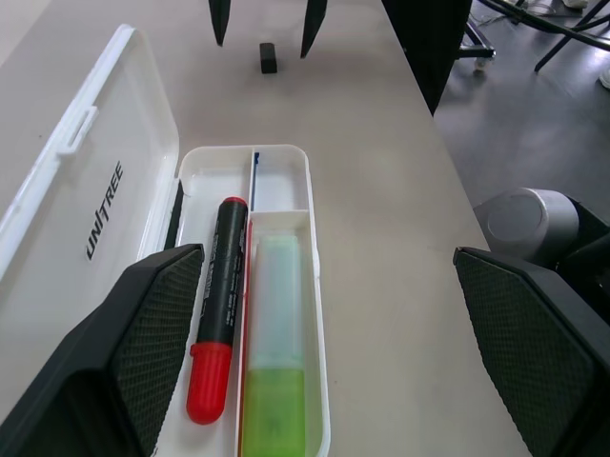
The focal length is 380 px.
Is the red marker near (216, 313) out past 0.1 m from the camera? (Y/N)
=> Y
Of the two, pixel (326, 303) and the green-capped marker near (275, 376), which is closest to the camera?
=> green-capped marker near (275, 376)
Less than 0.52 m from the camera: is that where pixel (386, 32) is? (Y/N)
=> Y
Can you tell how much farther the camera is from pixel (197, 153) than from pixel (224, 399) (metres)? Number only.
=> 0.085
